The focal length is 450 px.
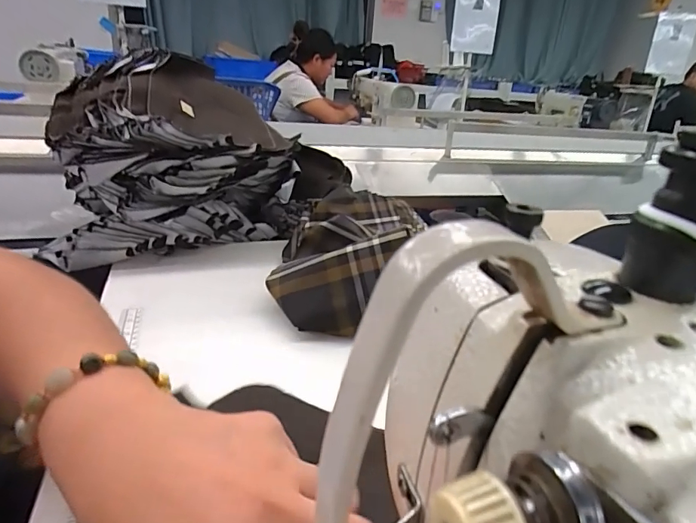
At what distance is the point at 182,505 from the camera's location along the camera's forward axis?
7.34 inches

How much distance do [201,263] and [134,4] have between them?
120.1 centimetres

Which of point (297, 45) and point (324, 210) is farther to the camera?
point (297, 45)

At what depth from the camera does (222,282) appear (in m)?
0.565

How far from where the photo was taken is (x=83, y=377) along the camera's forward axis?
234 millimetres

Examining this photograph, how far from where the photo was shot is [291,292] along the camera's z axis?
0.476 meters

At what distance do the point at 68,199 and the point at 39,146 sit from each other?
120 millimetres

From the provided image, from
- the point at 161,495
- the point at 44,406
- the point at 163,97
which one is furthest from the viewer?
the point at 163,97

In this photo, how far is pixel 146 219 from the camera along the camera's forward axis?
570mm

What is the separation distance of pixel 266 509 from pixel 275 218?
55.6cm

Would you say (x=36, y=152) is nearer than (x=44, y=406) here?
No

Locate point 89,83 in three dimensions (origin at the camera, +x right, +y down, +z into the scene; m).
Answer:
(-0.344, -0.237, 0.614)

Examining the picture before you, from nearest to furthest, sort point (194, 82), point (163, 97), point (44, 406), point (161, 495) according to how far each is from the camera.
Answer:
point (161, 495), point (44, 406), point (163, 97), point (194, 82)

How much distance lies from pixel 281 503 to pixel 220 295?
0.375m

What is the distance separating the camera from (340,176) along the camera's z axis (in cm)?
74.3

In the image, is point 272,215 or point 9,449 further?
point 9,449

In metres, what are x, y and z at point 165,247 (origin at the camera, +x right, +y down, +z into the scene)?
(-0.242, -0.019, 0.610)

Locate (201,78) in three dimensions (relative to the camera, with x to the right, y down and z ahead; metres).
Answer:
(-0.224, -0.279, 0.696)

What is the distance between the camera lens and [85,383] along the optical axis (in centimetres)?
23.2

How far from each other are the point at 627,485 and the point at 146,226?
59.4 cm

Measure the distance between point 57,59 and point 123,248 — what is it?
1213mm

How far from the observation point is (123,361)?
0.252 meters

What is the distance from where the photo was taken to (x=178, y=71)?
695 mm
